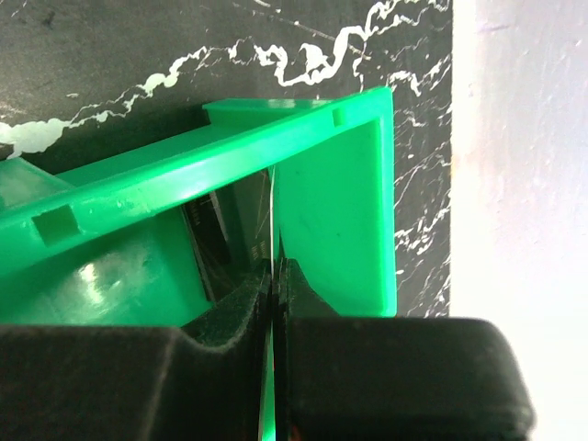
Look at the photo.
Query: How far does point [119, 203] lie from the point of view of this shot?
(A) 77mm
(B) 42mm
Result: A
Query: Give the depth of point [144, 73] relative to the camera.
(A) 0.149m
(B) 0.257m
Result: A
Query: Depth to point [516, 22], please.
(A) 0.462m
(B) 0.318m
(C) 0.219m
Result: B
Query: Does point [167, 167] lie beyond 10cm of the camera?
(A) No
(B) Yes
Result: A
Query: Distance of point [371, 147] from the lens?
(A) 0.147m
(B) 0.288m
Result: A
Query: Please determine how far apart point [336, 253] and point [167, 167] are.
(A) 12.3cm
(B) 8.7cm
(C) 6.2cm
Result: A
